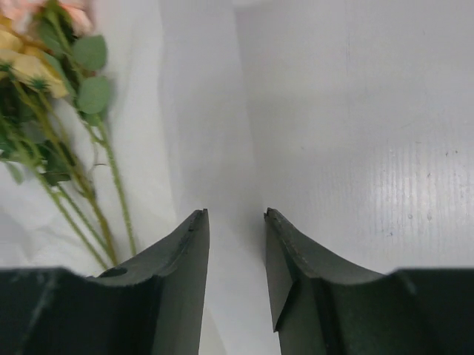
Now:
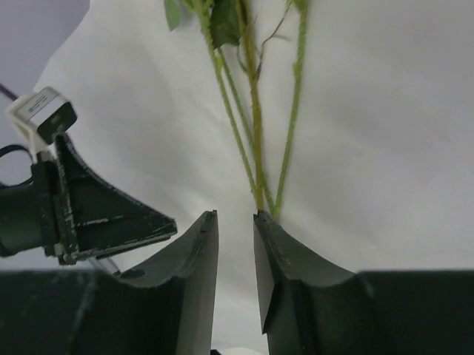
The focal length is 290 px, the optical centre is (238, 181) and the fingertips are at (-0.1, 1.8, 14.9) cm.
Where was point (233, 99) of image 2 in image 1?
[80, 220]
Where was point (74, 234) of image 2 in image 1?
out of view
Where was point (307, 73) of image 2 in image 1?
[125, 182]
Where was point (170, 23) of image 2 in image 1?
[17, 180]
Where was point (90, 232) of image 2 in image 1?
out of view
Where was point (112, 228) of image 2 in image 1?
out of view
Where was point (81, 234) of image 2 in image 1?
out of view
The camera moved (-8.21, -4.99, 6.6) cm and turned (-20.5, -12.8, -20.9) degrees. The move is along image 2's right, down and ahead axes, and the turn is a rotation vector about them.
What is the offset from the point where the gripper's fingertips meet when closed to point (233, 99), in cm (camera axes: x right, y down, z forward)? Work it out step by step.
Match in image 1: (80, 220)
Lens distortion: small
Without the rotation = (80, 220) rotated by (20.5, 12.8, 20.9) degrees = (165, 72)
Shift in x = 165 − 233 = -68 px
Pixels from centre = 165 − 238 = -73 px
Depth = (focal length × move right − pixels from centre × move ahead) / shift = (290 × (-8.21) − (-73) × 6.6) / (-68) = (-2380.9 − (-481.8)) / (-68) = -1899.1 / (-68) = 27.9 cm
Right of the camera = (x − centre x) × depth / focal length = (233 − 238) × 27.9 / 290 = -0.5 cm
Down from the camera = (y − centre y) × depth / focal length = (99 − 181) × 27.9 / 290 = -7.9 cm
From the fingertips = (right, down, depth) − fingertips = (-0.5, -7.9, 27.9) − (-0.1, 1.8, 14.9) = (-0.4, -9.7, 13.0) cm
If I closed now, would that point be between the fingertips? no
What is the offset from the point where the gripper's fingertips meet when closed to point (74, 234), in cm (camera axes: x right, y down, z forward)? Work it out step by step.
Match in image 1: out of view, so can't triangulate
Depth by eye ≈ 21.6 cm
Right of the camera = (x − centre x) × depth / focal length = (74 − 238) × 21.6 / 290 = -12.2 cm
Down from the camera = (y − centre y) × depth / focal length = (234 − 181) × 21.6 / 290 = 3.9 cm
From the fingertips = (right, down, depth) − fingertips = (-12.2, 3.9, 21.6) − (-0.1, 1.8, 14.9) = (-12.1, 2.1, 6.7) cm
If I closed now, would that point be between the fingertips? no
